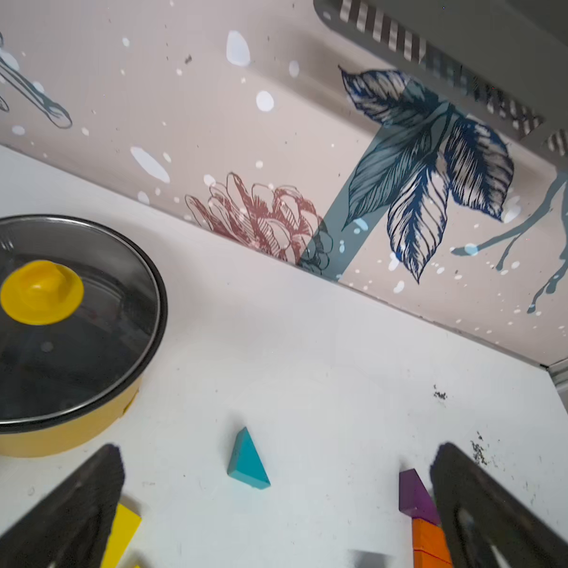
(1) Relative to my gripper, is the purple triangular block on the left or the right?
Solution: right
(2) Quick check: fingertips to the purple triangular block, along the approach axis, how far in centimetres?
Solution: 15.9 cm
